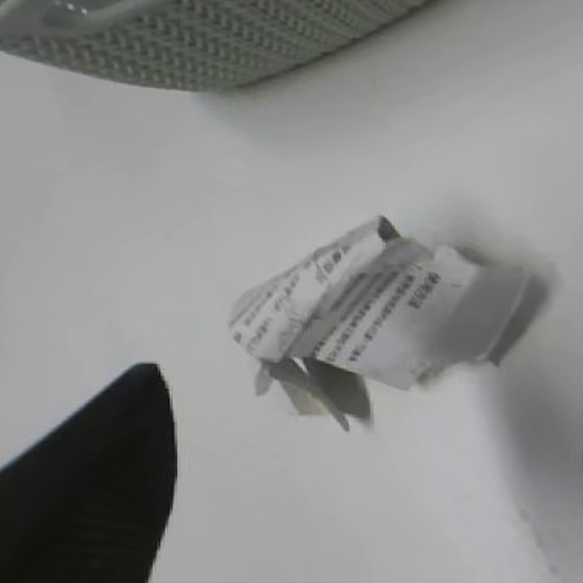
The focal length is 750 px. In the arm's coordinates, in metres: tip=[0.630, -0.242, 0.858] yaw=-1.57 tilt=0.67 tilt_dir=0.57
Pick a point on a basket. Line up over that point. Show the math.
Basket: at (168, 2)
Spot straight below the gripper: (500, 392)
Error right in the image ~ -0.052 m
Error up in the image ~ 0.084 m
Image right, in the arm's axes = (cos(yaw), sin(yaw)) = (cos(-1.57), sin(-1.57)) = (0.001, -1.000)
Image up, in the arm's axes = (-sin(yaw), cos(yaw)) = (1.000, 0.001)
Move = error right * image right + error up * image up = -0.052 * (0.001, -1.000) + 0.084 * (1.000, 0.001) = (0.084, 0.052) m
Target = tip + move = (0.630, -0.242) + (0.084, 0.052) = (0.714, -0.190) m
Length of the move = sqrt(0.084**2 + 0.052**2) = 0.099 m
Lined up before moving (within 0.02 m)? 0.099 >= 0.02, so no
